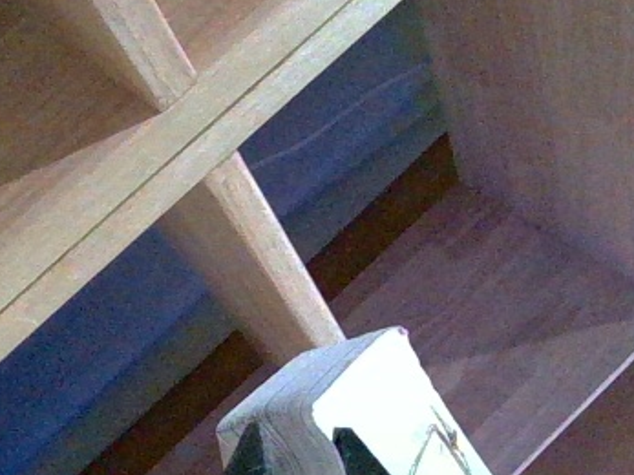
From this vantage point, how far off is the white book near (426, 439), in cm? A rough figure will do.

about 14 cm

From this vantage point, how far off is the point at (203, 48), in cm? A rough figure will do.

about 25 cm

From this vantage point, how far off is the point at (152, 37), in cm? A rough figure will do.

about 22 cm

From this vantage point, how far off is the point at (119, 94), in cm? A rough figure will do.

about 25 cm

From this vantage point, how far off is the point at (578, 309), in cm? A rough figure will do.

about 76 cm

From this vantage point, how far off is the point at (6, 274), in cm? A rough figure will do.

about 23 cm

